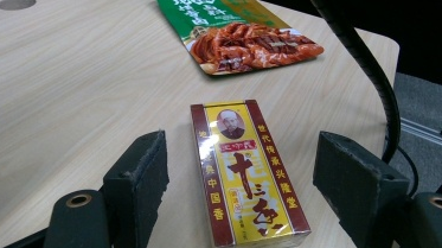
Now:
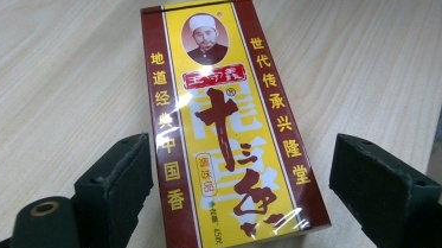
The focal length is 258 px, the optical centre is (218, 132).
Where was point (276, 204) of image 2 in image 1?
[278, 218]
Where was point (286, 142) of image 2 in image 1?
[281, 184]
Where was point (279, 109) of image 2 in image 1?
[276, 166]
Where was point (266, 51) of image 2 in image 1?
[267, 133]
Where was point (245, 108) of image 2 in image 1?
[257, 164]
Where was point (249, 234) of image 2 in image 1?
[263, 234]
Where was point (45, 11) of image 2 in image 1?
[121, 102]
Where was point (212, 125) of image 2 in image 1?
[238, 173]
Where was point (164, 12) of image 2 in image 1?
[204, 108]
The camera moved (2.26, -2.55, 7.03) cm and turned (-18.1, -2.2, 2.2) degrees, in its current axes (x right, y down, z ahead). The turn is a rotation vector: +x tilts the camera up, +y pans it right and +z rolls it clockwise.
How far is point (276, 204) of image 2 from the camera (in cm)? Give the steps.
Match in image 1: (278, 218)
Lens distortion: small
Corrected for the turn = (278, 218) rotated by (18.1, 2.2, -2.2) degrees = (287, 131)
Disparity in y = 131 - 204 = -73 px
Pixels from centre = 131 - 132 = -1 px
Depth = (focal length * move down - pixels from centre * move ahead) / disparity = (258 * (-2.55) - (-1) * 7.03) / (-73) = (-657.9 - (-7.03)) / (-73) = -650.87 / (-73) = 8.9 cm
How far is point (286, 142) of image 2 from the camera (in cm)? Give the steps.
Match in image 1: (281, 184)
Lens distortion: small
Corrected for the turn = (281, 184) rotated by (18.1, 2.2, -2.2) degrees = (291, 99)
Disparity in y = 99 - 142 = -43 px
Pixels from centre = 99 - 132 = -33 px
Depth = (focal length * move down - pixels from centre * move ahead) / disparity = (258 * (-2.55) - (-33) * 7.03) / (-43) = (-657.9 - (-231.99)) / (-43) = -425.91 / (-43) = 9.9 cm
